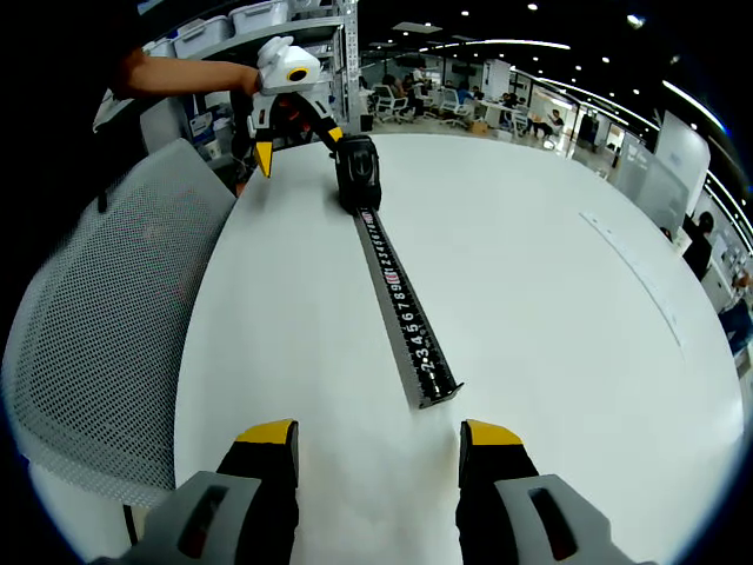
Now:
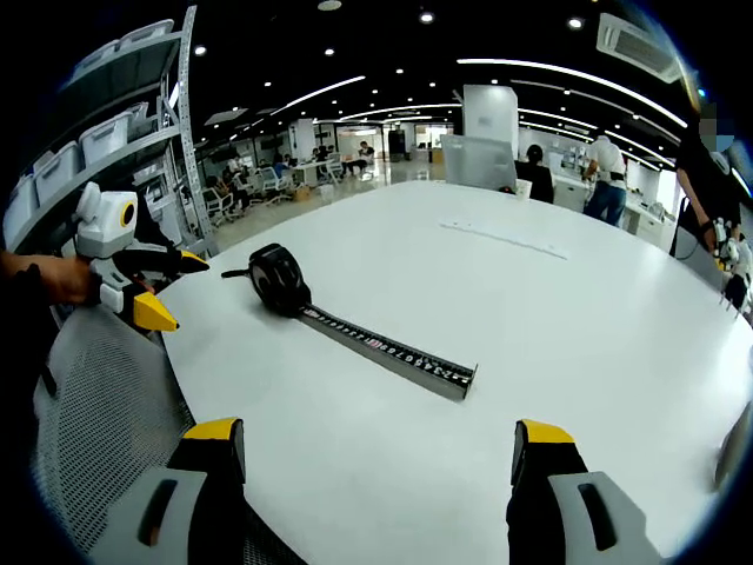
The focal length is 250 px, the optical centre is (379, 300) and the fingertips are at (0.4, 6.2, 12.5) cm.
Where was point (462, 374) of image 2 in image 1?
[442, 381]
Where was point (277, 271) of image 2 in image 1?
[349, 160]
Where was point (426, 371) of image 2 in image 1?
[410, 345]
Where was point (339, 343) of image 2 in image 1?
[366, 258]
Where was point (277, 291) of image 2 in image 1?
[345, 181]
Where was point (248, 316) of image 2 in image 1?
[320, 195]
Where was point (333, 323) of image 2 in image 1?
[377, 235]
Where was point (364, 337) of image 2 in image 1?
[389, 265]
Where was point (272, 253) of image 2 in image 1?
[356, 144]
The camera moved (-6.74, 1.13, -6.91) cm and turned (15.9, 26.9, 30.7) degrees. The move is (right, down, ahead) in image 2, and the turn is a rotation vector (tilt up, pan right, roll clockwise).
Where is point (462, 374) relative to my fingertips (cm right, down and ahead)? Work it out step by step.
Same point in image 1: (442, 381)
Lens distortion: small
Without the rotation = (442, 381) rotated by (-15.9, -26.9, -30.7) degrees = (383, 441)
Parallax in x = 383 - 462 = -79 px
Pixels from centre = 383 - 379 = 4 px
Depth = (focal length · move right - pixels from centre · move ahead) / parallax = (250 · (-6.74) - 4 · (-6.91)) / (-79) = (-1685 - (-27.64)) / (-79) = -1657.36 / (-79) = 21.0 cm
Right of the camera ≈ 7.5 cm
Down from the camera ≈ 6.7 cm
Offset = (right, down, depth) - fingertips = (7.5, 6.7, 21.0) - (0.4, 6.2, 12.5) = (7.1, 0.5, 8.5) cm
Between the fingers? no
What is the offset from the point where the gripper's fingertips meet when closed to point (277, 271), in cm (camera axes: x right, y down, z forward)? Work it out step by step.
Same point in image 1: (349, 160)
Lens distortion: significant, but it mostly cancels in the depth
Without the rotation = (349, 160) rotated by (-15.9, -26.9, -30.7) degrees = (164, 288)
Parallax in x = 164 - 277 = -113 px
Pixels from centre = 164 - 379 = -215 px
Depth = (focal length · move right - pixels from centre · move ahead) / parallax = (250 · (-6.74) - (-215) · (-6.91)) / (-113) = (-1685 - 1485.65) / (-113) = -3170.65 / (-113) = 28.1 cm
Right of the camera ≈ -12.3 cm
Down from the camera ≈ -3.5 cm
Offset = (right, down, depth) - fingertips = (-12.3, -3.5, 28.1) - (0.4, 6.2, 12.5) = (-12.7, -9.7, 15.6) cm
Between the fingers? no
